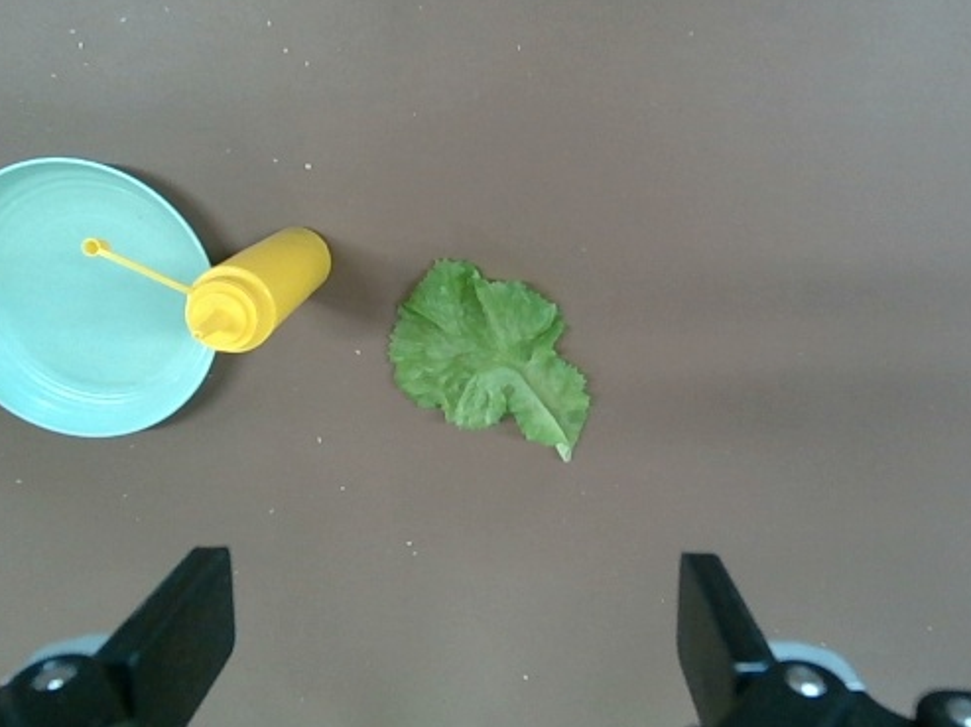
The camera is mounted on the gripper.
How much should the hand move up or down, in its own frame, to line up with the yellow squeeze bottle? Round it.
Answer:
0.03 m up.
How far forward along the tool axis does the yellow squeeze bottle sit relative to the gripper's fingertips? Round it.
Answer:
0.24 m.
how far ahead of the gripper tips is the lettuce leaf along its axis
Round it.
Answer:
0.38 m.
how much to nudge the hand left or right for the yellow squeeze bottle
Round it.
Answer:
0.13 m left.
